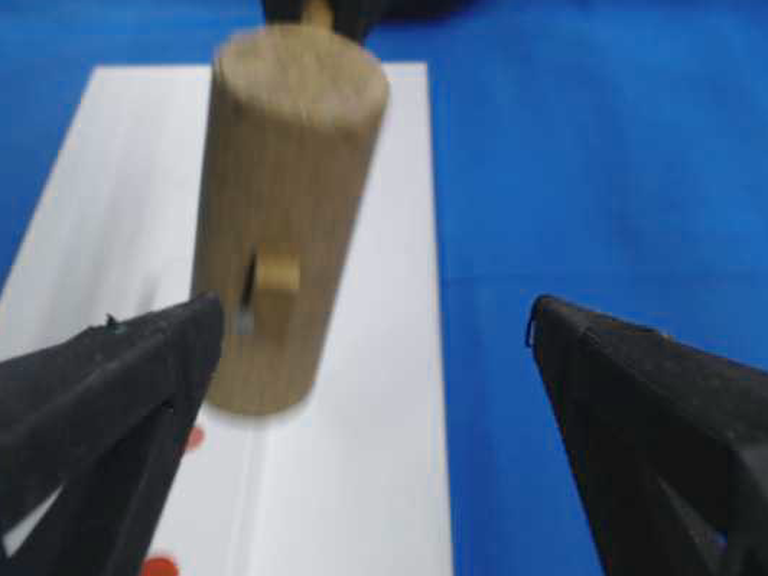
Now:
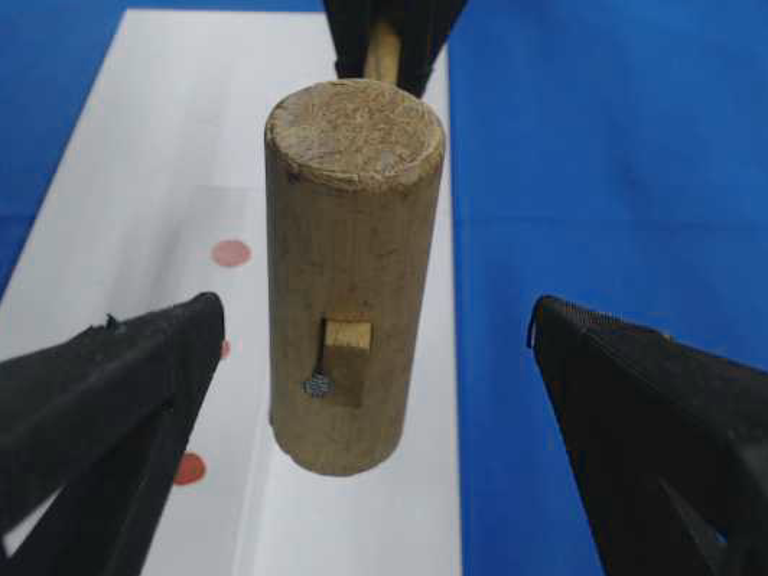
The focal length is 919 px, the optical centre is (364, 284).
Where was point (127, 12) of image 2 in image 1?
[96, 71]
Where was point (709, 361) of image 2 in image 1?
on the gripper
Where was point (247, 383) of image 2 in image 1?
[226, 465]
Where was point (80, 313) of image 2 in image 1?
hidden
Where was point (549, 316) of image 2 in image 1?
on the gripper
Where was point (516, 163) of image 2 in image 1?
[501, 212]
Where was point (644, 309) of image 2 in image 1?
hidden
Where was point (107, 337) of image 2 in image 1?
on the gripper
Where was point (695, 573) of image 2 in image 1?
on the gripper
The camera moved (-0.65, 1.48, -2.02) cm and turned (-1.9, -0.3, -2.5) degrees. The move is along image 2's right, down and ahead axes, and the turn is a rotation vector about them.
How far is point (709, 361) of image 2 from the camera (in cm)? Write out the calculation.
Match in image 1: it moves with the camera, so can't triangulate
Estimated depth ~ 11.9 cm
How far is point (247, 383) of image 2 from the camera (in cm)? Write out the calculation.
Match in image 1: (226, 465)
Lens distortion: small
With the camera's turn undone = (226, 465) rotated by (1.9, 0.3, 2.5) degrees = (225, 427)
Parallax in y = 427 - 383 = 44 px
Pixels from centre = 427 - 284 = 143 px
Depth = (focal length * move down - pixels from centre * move ahead) / parallax = (919 * 1.48 - 143 * (-2.02)) / 44 = (1360.12 - (-288.86)) / 44 = 1648.98 / 44 = 37.5 cm
